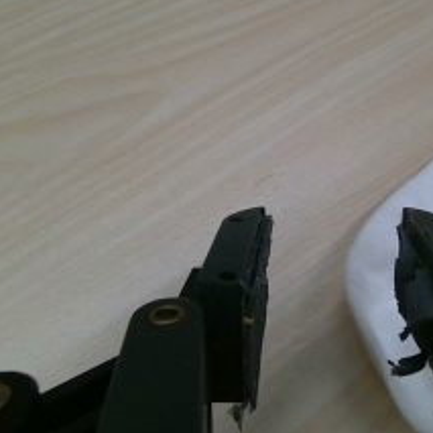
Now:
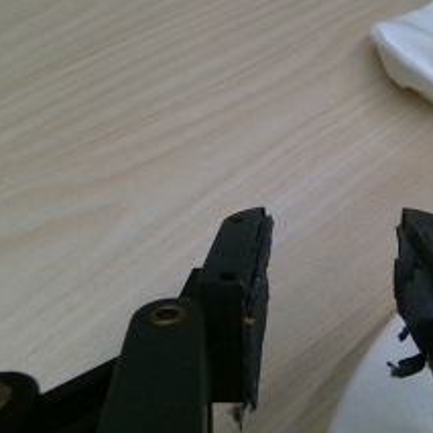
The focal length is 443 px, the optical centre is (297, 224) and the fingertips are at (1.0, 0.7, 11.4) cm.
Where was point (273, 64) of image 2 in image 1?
out of view
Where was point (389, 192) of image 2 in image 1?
[400, 91]
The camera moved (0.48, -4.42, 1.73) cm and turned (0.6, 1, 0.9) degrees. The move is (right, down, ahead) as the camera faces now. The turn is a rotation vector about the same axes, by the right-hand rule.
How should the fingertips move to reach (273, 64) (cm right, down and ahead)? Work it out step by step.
Match in image 1: out of view, so can't triangulate
Estimated depth ≈ 21.1 cm
Right of the camera = (x - centre x) * depth / focal length = (273 - 297) * 21.1 / 443 = -1.1 cm
Down from the camera = (y - centre y) * depth / focal length = (64 - 224) * 21.1 / 443 = -7.6 cm
From the fingertips = (right, down, depth) - fingertips = (-1.1, -7.6, 21.1) - (1.0, 0.7, 11.4) = (-2.1, -8.3, 9.7) cm
If I closed now, would that point be between the fingertips? no
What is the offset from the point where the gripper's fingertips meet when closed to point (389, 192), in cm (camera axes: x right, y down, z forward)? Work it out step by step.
Match in image 1: (400, 91)
Lens distortion: small
Without the rotation = (400, 91) rotated by (-0.6, -1, -0.9) degrees = (390, 95)
Disparity in y = 95 - 192 = -97 px
Pixels from centre = 95 - 224 = -129 px
Depth = (focal length * move down - pixels from centre * move ahead) / disparity = (443 * (-4.42) - (-129) * 1.73) / (-97) = (-1958.06 - (-223.17)) / (-97) = -1734.89 / (-97) = 17.9 cm
Right of the camera = (x - centre x) * depth / focal length = (389 - 297) * 17.9 / 443 = 3.7 cm
Down from the camera = (y - centre y) * depth / focal length = (192 - 224) * 17.9 / 443 = -1.3 cm
From the fingertips = (right, down, depth) - fingertips = (3.7, -1.3, 17.9) - (1.0, 0.7, 11.4) = (2.7, -2.0, 6.5) cm
If I closed now, would that point be between the fingertips? no
